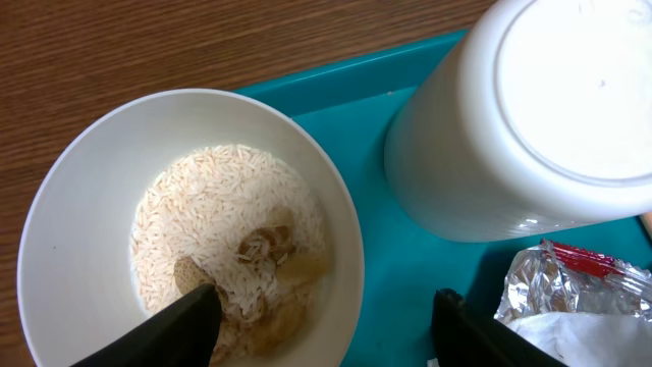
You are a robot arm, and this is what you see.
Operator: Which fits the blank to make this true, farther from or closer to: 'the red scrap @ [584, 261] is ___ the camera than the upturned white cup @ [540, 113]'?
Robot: farther from
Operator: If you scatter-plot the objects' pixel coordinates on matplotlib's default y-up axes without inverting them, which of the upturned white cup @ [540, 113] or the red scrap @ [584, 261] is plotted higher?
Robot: the red scrap
